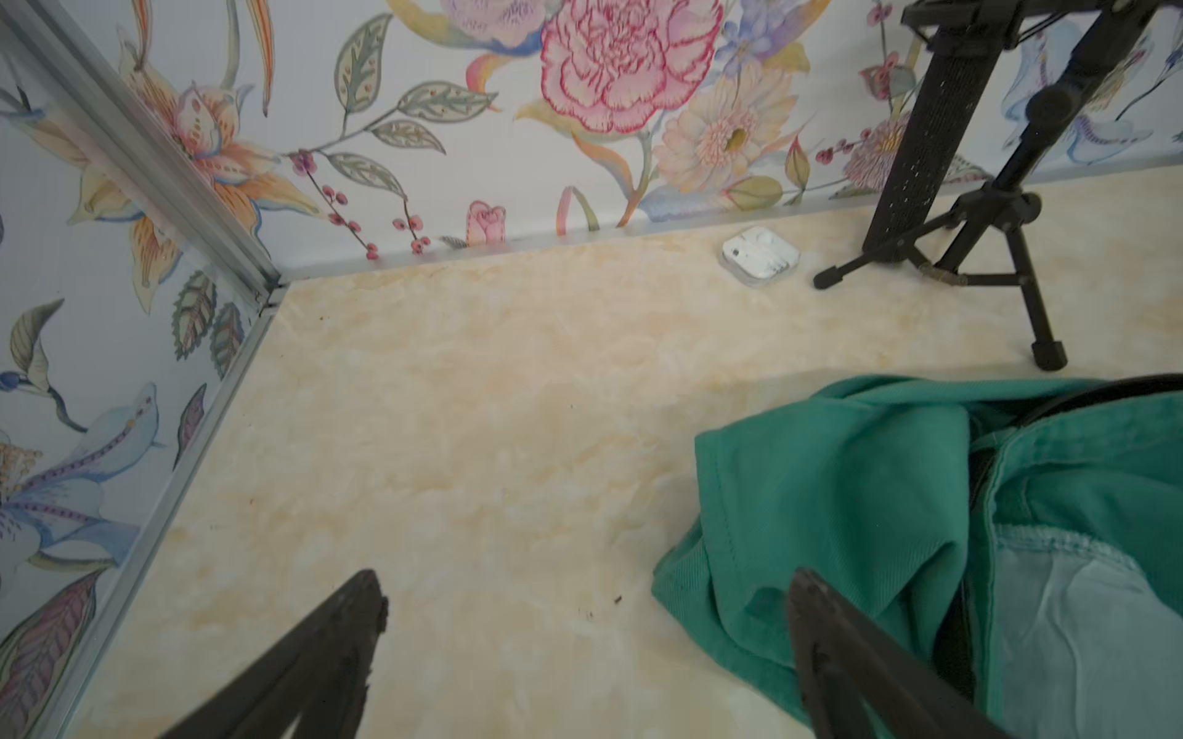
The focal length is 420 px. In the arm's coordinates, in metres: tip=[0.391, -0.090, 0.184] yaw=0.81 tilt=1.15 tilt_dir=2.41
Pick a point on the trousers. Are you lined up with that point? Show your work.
Trousers: at (851, 493)
Spot straight below the gripper: (610, 668)
Gap right in the picture ~ 0.140 m
Gap up in the picture ~ 0.072 m
Picture right, in the arm's axes = (cos(yaw), sin(yaw)) = (cos(0.81), sin(0.81)) = (0.689, 0.724)
Picture up, in the arm's axes = (-sin(yaw), cos(yaw)) = (-0.724, 0.689)
Move = gap right * picture right + gap up * picture up = 0.140 * (0.689, 0.724) + 0.072 * (-0.724, 0.689) = (0.044, 0.151) m
Goal = tip + move = (0.391, -0.090) + (0.044, 0.151) = (0.435, 0.061) m
Distance to move = sqrt(0.044**2 + 0.151**2) = 0.157 m
Lined up (within 0.02 m)? 0.157 >= 0.02, so no
